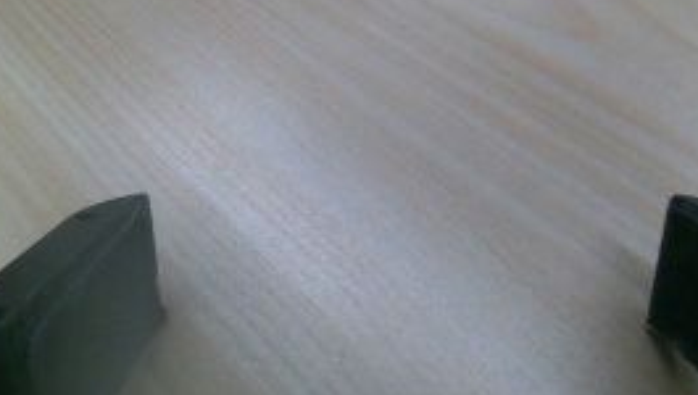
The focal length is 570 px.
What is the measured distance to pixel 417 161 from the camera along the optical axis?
0.138 m

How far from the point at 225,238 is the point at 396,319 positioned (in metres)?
0.043

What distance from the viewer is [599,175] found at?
134mm

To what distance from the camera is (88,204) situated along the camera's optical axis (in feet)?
0.453

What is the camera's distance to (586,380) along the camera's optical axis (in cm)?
11.3

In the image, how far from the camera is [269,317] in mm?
122

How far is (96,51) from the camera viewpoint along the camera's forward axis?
161 millimetres

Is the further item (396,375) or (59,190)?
(59,190)

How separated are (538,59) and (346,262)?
0.076 m

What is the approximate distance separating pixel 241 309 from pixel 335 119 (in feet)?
0.173

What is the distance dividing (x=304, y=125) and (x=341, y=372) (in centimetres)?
6.2

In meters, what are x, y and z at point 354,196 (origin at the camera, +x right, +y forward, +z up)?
(0.001, 0.135, 0.000)

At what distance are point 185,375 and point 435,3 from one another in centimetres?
11.7

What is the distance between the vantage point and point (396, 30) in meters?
0.158

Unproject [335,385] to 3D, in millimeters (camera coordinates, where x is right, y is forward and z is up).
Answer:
(-3, 115, -38)

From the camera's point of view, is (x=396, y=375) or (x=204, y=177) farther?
(x=204, y=177)

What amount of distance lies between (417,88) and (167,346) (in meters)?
0.086

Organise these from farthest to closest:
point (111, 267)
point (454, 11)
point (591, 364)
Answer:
point (454, 11), point (591, 364), point (111, 267)

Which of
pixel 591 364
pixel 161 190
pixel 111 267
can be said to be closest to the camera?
pixel 111 267

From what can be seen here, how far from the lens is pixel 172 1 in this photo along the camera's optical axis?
0.168 m

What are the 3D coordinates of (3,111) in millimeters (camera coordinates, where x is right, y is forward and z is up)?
(-92, 152, 23)

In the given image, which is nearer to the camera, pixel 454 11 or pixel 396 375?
pixel 396 375

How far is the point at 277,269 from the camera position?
5.00 inches
